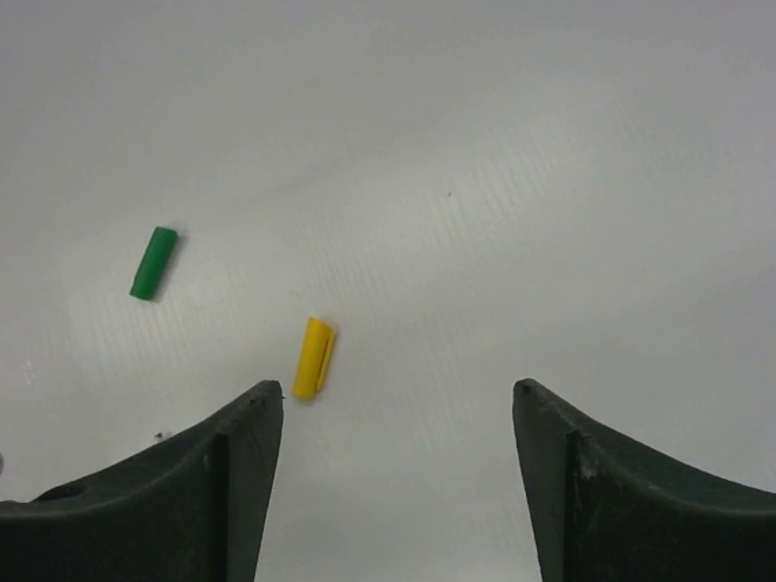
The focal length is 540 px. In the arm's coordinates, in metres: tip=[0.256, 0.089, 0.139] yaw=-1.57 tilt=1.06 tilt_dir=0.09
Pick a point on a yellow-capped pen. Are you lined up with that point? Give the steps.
Yellow-capped pen: at (320, 334)
Spot straight below the gripper: (441, 404)
Offset right in the picture ≈ -0.060 m
Offset up in the picture ≈ 0.036 m
Picture right, in the arm's axes = (cos(yaw), sin(yaw)) = (cos(-1.57), sin(-1.57)) = (0.001, -1.000)
Picture up, in the arm's axes = (-sin(yaw), cos(yaw)) = (1.000, 0.001)
Move = offset right · picture right + offset up · picture up = -0.060 · (0.001, -1.000) + 0.036 · (1.000, 0.001) = (0.036, 0.060) m
Goal = tip + move = (0.256, 0.089) + (0.036, 0.060) = (0.292, 0.149) m
Distance to move = √(0.036² + 0.060²) = 0.070 m
Lined up (within 0.02 m)? 0.070 ≥ 0.02, so no
